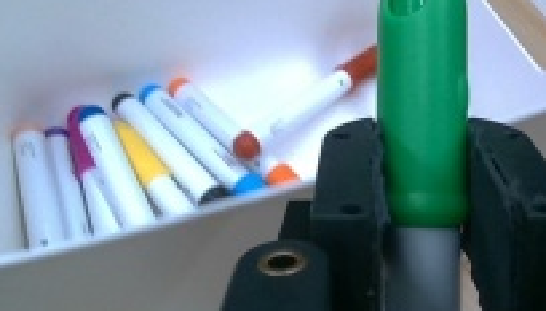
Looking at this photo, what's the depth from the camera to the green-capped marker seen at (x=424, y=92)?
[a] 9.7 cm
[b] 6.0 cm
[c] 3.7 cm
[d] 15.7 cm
[a] 9.7 cm
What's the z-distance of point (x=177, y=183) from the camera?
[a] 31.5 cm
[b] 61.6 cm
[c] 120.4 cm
[a] 31.5 cm
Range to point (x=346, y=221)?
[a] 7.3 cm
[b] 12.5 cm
[a] 7.3 cm
